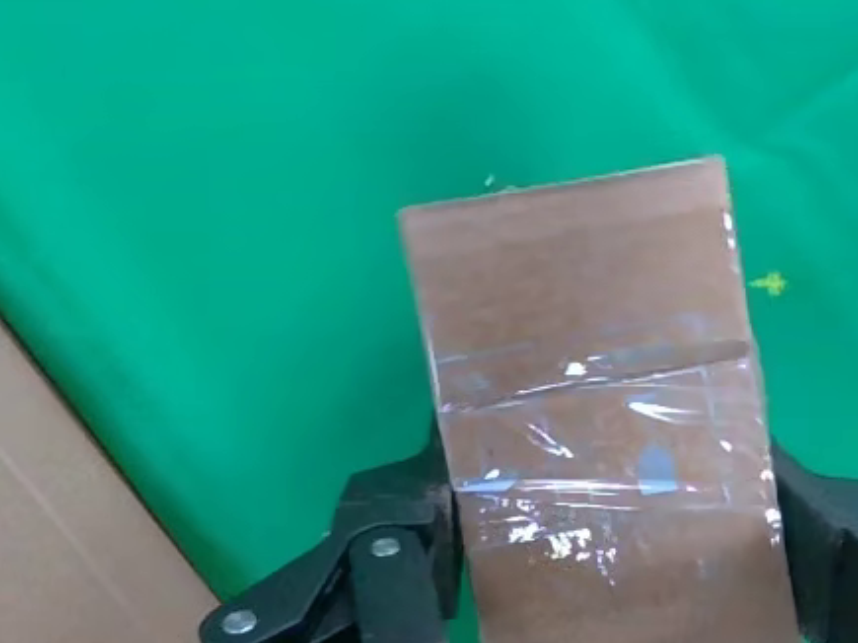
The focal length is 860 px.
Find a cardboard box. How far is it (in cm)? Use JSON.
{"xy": [578, 277], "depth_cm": 14.0}
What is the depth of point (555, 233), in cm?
13.9
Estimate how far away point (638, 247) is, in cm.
14.0
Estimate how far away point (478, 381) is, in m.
0.140
